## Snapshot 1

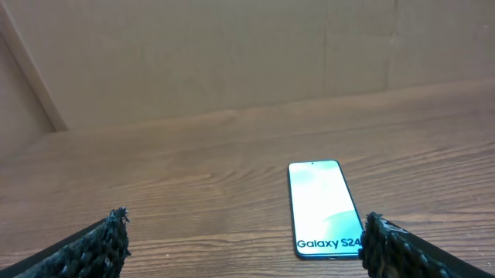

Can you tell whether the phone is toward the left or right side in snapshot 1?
right
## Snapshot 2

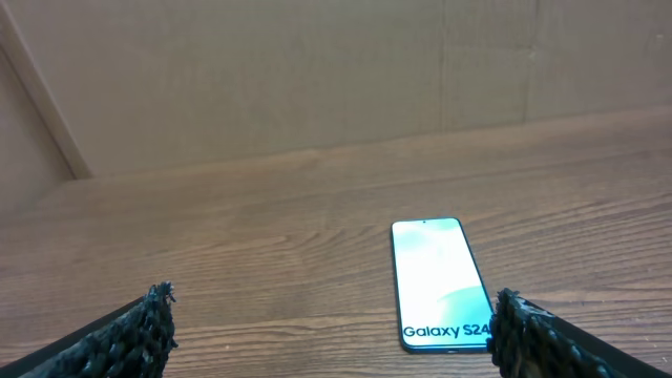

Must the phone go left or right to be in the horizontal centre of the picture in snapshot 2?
left
